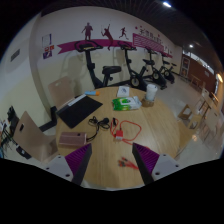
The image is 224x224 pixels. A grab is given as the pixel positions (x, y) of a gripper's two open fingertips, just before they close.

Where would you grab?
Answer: [[114, 136], [124, 136]]

